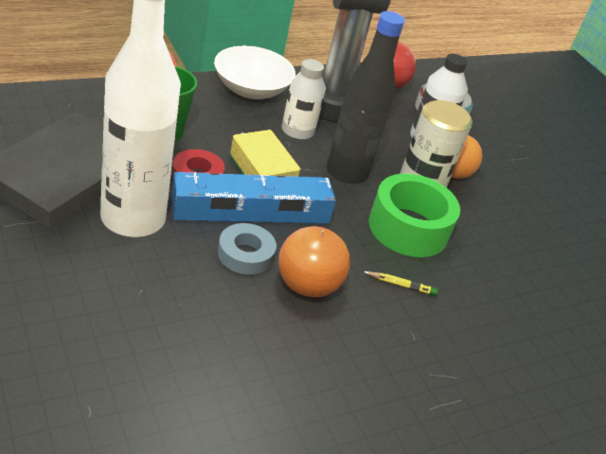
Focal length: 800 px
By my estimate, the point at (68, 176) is 0.93 m from the camera.
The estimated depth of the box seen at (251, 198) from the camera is 0.95 m.
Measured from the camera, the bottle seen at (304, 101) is 1.09 m away.
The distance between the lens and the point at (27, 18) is 2.40 m.
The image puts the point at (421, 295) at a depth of 0.94 m.
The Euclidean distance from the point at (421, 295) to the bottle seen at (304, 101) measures 0.32 m.
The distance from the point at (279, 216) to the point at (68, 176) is 0.25 m.
